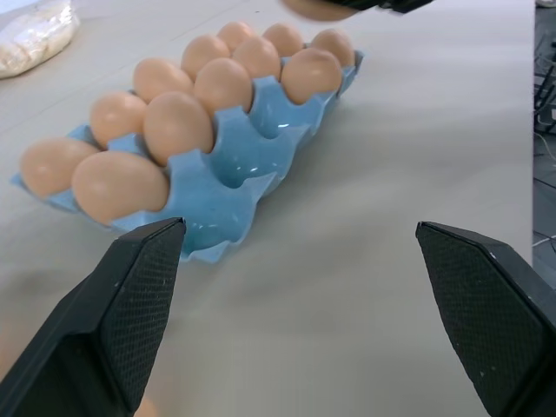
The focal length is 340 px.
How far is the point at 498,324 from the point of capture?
67mm

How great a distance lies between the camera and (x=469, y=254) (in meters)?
0.077

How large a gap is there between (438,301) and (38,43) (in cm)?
50.1

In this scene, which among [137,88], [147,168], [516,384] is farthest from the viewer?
[137,88]

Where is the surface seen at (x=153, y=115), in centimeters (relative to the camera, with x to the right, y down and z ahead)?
(-6.8, -5.2, 18.7)

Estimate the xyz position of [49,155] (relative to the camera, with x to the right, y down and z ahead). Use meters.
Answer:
(-0.121, -0.029, 0.179)

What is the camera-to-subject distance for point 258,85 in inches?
8.81

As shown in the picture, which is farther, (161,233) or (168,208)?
(168,208)

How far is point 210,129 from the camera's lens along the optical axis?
20.0 cm

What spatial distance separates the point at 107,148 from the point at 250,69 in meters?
0.112

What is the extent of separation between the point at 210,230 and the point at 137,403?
4.19 inches

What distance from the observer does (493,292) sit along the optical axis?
0.224ft

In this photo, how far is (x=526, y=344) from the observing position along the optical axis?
0.060 metres

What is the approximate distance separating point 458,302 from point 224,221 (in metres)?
0.116

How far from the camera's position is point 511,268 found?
0.068 meters

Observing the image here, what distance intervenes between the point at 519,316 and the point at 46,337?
0.271 feet

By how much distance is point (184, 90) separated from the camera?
0.757 feet

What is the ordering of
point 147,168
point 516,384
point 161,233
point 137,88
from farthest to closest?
point 137,88 > point 147,168 > point 161,233 > point 516,384

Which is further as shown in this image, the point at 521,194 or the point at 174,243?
the point at 521,194

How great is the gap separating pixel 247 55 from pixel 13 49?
31.6cm

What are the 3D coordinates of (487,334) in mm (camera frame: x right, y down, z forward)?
(43, 26, 70)

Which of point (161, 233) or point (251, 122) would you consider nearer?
point (161, 233)

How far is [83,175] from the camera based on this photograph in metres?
0.158
